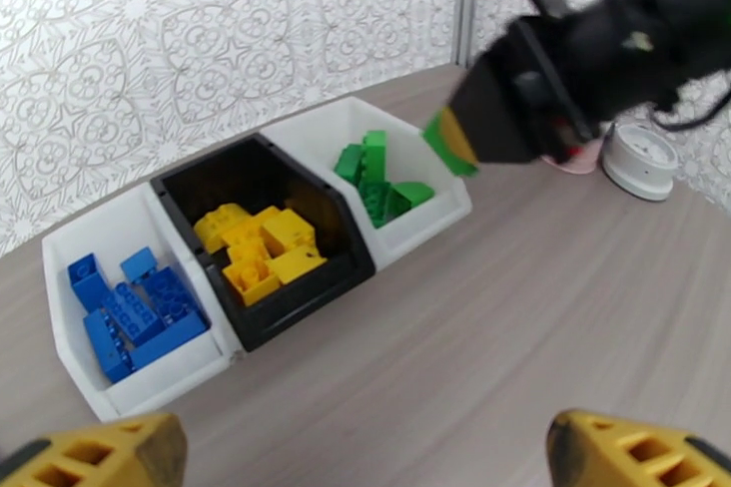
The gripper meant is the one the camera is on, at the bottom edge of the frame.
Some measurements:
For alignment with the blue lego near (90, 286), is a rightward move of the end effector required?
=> No
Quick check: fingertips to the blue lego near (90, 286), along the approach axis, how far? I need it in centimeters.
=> 19.7 cm in the pointing direction.
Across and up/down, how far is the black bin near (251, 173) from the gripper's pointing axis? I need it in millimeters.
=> The alignment correction needed for the black bin near (251, 173) in the end effector's frame is 107 mm to the left and 41 mm down.
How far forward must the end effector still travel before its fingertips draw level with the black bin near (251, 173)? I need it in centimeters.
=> Still 33.5 cm.
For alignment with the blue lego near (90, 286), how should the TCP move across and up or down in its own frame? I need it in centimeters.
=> It's 23.6 cm to the left and 9.2 cm down in the gripper's frame.
